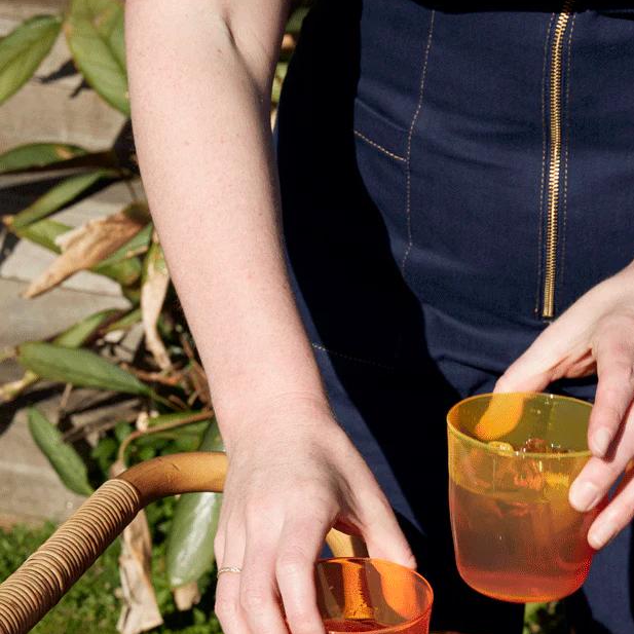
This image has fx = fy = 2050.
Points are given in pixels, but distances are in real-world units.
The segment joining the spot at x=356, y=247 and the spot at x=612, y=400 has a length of 0.4 m.
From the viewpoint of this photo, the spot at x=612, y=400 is 1.0 m away.
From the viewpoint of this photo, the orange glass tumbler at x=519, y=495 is 1.0 m away.
